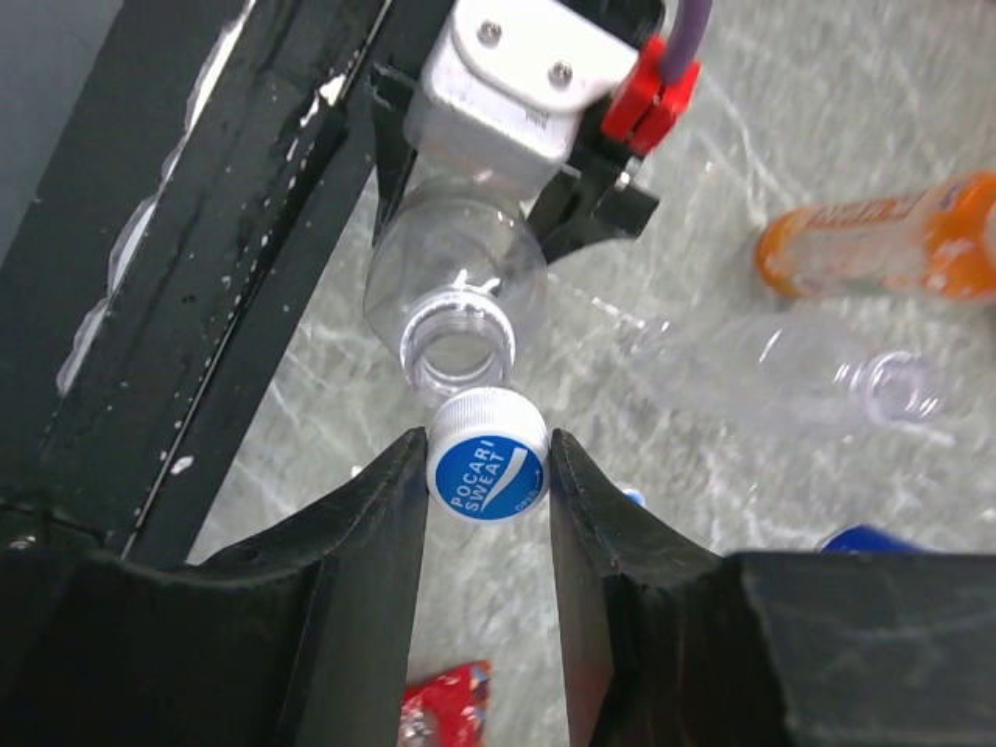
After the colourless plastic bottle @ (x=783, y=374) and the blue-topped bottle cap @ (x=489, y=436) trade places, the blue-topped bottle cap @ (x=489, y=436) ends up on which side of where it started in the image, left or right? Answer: right
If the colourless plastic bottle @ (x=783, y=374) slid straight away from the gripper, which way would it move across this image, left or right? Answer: right
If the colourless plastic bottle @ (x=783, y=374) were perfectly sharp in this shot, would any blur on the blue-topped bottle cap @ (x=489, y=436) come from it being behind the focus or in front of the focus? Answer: in front of the focus
